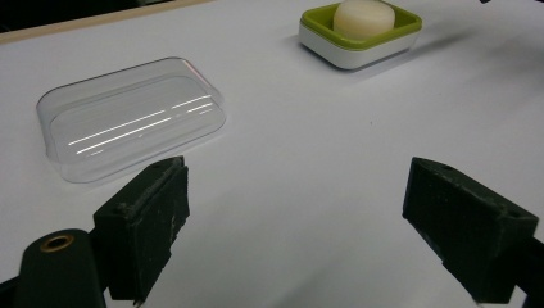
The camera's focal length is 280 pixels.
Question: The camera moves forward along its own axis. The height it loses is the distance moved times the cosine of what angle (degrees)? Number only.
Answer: 41

